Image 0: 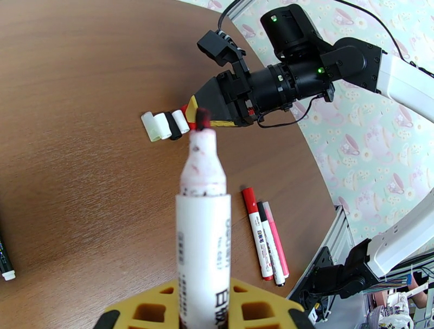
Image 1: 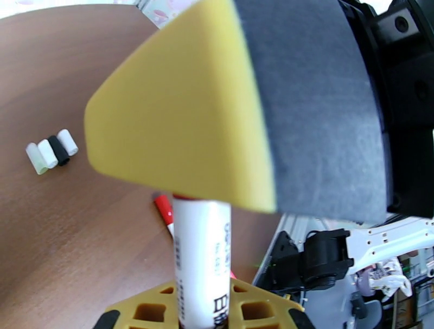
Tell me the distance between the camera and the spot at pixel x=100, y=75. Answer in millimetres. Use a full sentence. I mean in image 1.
In camera coordinates, the spot at pixel x=100, y=75 has a depth of 326 millimeters.
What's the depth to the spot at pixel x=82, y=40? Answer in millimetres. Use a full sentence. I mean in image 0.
From where the picture was taken, the spot at pixel x=82, y=40 is about 261 millimeters away.
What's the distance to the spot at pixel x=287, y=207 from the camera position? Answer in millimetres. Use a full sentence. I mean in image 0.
The camera's distance to the spot at pixel x=287, y=207 comes out to 407 millimeters.
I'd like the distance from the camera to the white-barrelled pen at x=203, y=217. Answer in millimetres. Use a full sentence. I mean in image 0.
Judging by eye, the white-barrelled pen at x=203, y=217 is 54 millimeters from the camera.
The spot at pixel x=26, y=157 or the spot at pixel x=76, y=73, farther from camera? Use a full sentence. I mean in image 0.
Measured from the camera, the farther of the spot at pixel x=26, y=157 and the spot at pixel x=76, y=73 is the spot at pixel x=76, y=73.
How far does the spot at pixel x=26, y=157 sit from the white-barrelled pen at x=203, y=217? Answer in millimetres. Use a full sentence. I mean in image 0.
The direct distance between the white-barrelled pen at x=203, y=217 and the spot at pixel x=26, y=157 works out to 223 millimeters.
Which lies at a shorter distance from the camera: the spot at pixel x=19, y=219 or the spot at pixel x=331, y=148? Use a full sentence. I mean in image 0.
Looking at the spot at pixel x=19, y=219 and the spot at pixel x=331, y=148, what sits nearer the lens is the spot at pixel x=19, y=219.
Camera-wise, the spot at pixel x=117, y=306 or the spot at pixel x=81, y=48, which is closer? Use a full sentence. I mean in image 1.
Between the spot at pixel x=117, y=306 and the spot at pixel x=81, y=48, the one that comes first in depth is the spot at pixel x=117, y=306.
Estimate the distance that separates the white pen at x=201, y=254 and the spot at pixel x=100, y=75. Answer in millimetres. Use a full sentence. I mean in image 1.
The straight-line distance between the white pen at x=201, y=254 and the spot at pixel x=100, y=75 is 373 millimeters.
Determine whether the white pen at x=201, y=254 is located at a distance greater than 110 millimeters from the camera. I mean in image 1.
no
